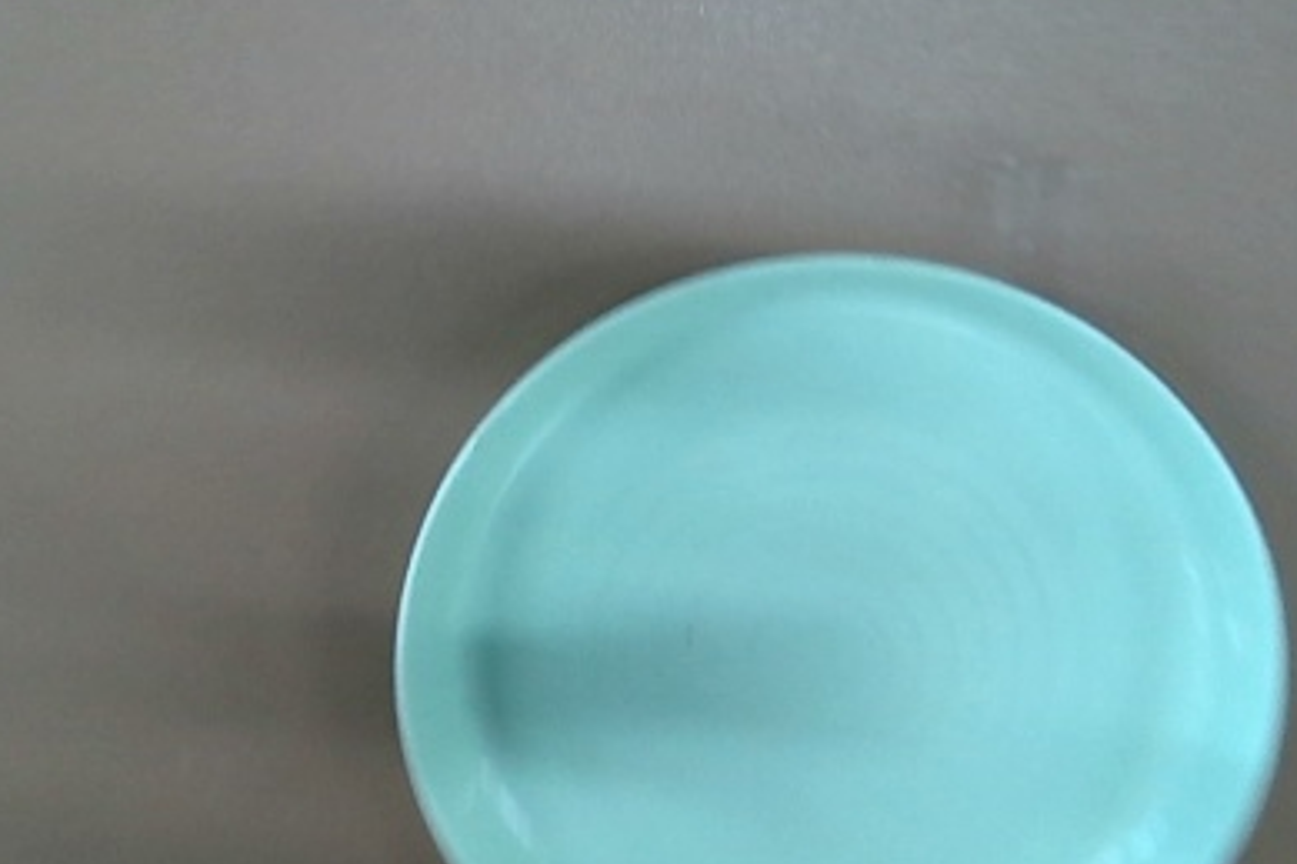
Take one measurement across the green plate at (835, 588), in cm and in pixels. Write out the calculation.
Physical size ≈ 18.6 cm
Edge pixels: (398, 663), (1281, 663)
Size in the image = 1281 - 398 = 883 px
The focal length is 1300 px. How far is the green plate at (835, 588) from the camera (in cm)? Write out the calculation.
Distance = focal length · physical size / size in the image = 1300 · 18.6 / 883 = 27.4 cm
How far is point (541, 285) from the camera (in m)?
0.275
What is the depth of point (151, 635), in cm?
30.5
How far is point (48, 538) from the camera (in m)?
0.301
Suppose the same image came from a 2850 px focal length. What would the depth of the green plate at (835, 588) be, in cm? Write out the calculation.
Distance = focal length · physical size / size in the image = 2850 · 18.6 / 883 = 60.0 cm
